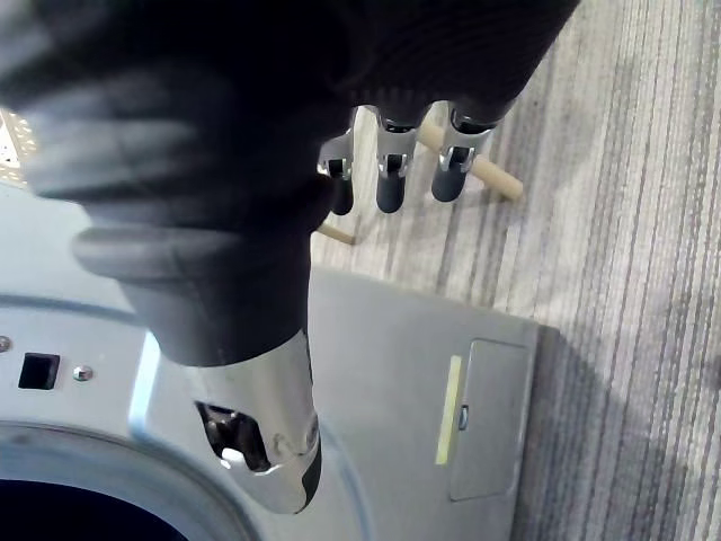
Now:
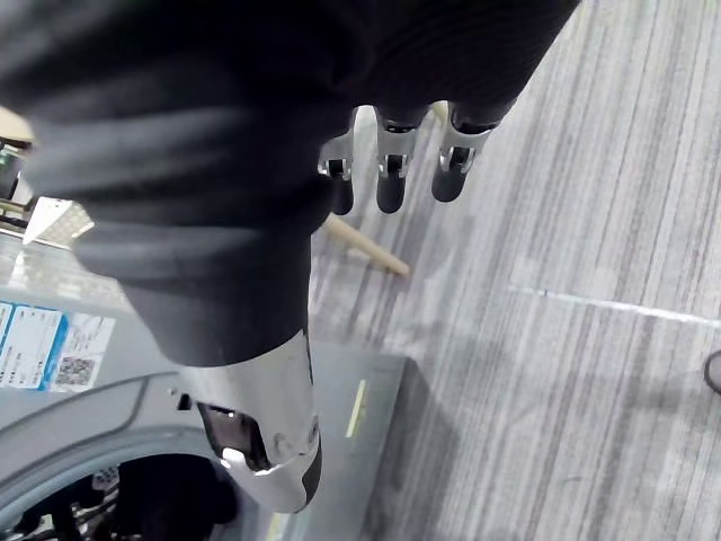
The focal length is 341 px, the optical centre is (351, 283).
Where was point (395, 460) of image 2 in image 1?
[543, 511]
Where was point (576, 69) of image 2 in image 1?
out of view
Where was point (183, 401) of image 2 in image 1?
[25, 367]
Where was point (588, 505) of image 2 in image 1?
out of view
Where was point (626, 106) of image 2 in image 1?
out of view
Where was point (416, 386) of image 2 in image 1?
[566, 371]
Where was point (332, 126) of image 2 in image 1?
on the gripper
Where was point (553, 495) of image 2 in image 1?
out of view
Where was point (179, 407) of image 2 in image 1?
[19, 379]
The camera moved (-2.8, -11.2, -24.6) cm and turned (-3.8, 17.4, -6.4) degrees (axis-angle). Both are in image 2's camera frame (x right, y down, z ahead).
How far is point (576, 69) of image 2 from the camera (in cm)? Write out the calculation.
Same point in image 1: out of view, so can't triangulate
Depth ≈ 63.2 cm
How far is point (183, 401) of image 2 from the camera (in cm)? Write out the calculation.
Same point in image 1: (25, 367)
Lens distortion: small
Corrected for the turn = (25, 367) rotated by (3.8, -17.4, 6.4) degrees = (-270, 317)
Shift in x = -270 - 183 = -453 px
Pixels from centre = -270 - 351 = -621 px
Depth = (focal length * move right - pixels from centre * move ahead) / shift = (341 * (-2.8) - (-621) * (-24.6)) / (-453) = (-954.8 - 15276.6) / (-453) = -16231.4 / (-453) = 35.8 cm
